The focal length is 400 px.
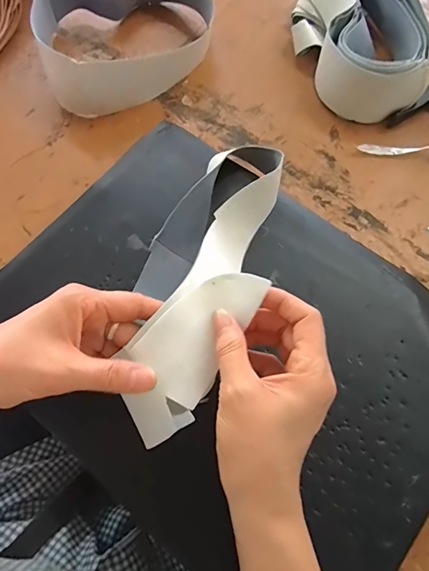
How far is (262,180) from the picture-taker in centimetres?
36.7

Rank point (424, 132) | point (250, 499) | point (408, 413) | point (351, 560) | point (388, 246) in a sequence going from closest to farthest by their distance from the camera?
1. point (250, 499)
2. point (351, 560)
3. point (408, 413)
4. point (388, 246)
5. point (424, 132)

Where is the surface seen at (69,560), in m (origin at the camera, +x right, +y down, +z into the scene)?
(-0.124, 0.233, 0.340)

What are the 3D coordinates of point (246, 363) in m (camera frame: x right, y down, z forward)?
(0.020, 0.050, 0.257)

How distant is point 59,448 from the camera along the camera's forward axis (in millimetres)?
426

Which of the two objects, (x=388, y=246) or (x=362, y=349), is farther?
(x=388, y=246)

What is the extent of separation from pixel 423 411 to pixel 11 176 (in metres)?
0.469

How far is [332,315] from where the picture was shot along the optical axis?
371 millimetres

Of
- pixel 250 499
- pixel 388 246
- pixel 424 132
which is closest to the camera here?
pixel 250 499

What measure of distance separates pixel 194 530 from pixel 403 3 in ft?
2.171

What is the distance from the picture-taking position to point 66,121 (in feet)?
1.500

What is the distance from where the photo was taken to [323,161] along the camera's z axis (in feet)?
1.480

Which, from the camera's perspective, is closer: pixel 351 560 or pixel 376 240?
pixel 351 560

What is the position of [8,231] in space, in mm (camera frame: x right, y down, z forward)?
(-217, -57, 409)

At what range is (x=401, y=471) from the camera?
0.328 metres

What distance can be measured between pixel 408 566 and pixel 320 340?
21.6cm

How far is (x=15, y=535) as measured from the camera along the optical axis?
0.354 m

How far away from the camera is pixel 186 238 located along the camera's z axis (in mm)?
380

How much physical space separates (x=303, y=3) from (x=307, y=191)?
0.268 metres

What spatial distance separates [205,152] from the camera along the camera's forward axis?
1.404ft

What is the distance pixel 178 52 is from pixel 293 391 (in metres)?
0.391

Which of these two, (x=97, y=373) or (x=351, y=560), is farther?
(x=351, y=560)

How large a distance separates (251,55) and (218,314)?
0.389 metres
